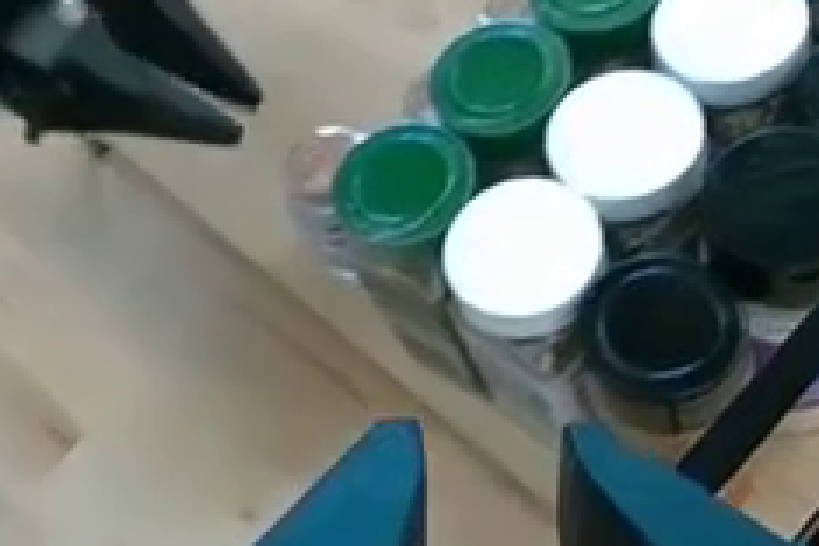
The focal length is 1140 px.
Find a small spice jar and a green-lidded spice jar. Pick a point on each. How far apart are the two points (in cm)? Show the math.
Small spice jar: at (628, 141), depth ≈ 32.4 cm
Green-lidded spice jar: at (502, 64), depth ≈ 35.3 cm
Difference in the image plane ≈ 4.3 cm
Depth difference = 35.3 − 32.4 = 2.9 cm
Distance = √(difference in the image plane² + depth difference²) = √(4.3² + 2.9²) = 5.2 cm
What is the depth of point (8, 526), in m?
0.502
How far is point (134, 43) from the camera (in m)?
0.436
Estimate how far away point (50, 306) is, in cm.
56.0
